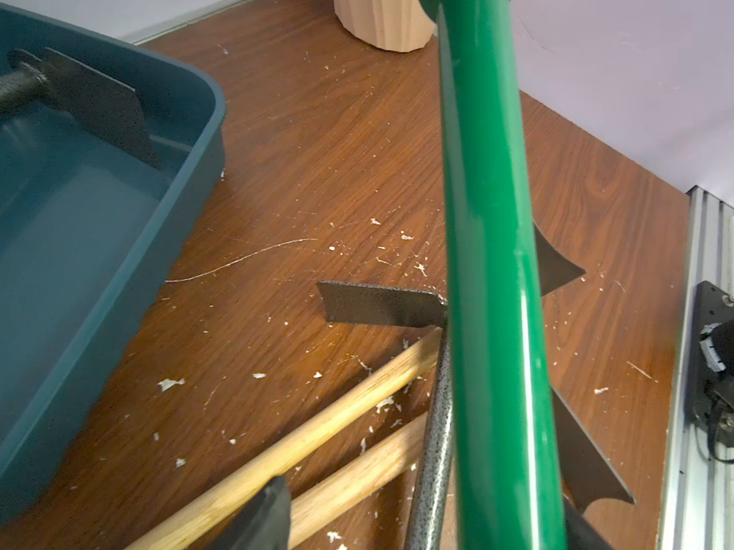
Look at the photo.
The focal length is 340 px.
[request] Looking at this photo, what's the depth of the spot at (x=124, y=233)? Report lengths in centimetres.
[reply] 31.0 centimetres
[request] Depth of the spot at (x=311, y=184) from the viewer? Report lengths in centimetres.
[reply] 37.4 centimetres
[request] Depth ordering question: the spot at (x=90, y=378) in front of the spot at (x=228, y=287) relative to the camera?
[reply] Yes
